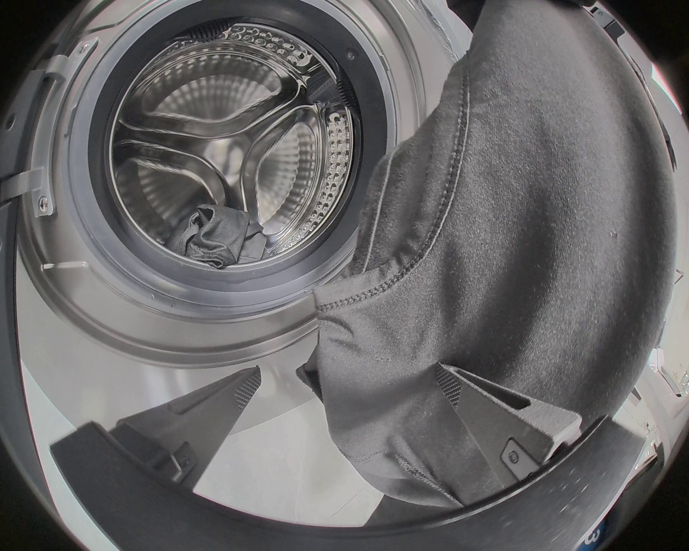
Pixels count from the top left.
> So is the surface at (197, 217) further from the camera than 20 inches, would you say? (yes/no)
no
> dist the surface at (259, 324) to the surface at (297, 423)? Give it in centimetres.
The distance is about 30 centimetres.
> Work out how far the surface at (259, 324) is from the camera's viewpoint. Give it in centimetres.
Its depth is about 20 centimetres.
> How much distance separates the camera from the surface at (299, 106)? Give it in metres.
Looks like 0.35 metres.
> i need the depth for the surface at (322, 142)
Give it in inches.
That's 16 inches.
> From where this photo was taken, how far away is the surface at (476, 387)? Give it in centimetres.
About 6 centimetres from the camera.
